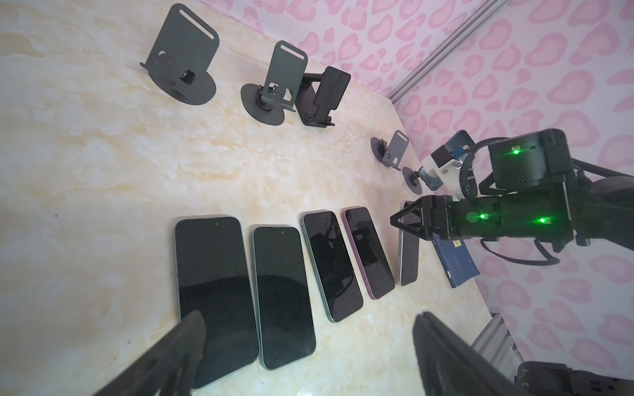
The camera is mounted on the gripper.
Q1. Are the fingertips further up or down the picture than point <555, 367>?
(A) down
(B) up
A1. B

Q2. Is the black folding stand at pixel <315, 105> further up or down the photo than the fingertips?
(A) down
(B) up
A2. B

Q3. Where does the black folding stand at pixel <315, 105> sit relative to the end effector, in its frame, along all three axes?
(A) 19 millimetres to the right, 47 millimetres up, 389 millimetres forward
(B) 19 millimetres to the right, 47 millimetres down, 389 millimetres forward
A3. A

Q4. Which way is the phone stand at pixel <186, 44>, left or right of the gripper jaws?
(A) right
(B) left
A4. B

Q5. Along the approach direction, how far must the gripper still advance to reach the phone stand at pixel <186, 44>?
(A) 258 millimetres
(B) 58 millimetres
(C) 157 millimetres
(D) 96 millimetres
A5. A

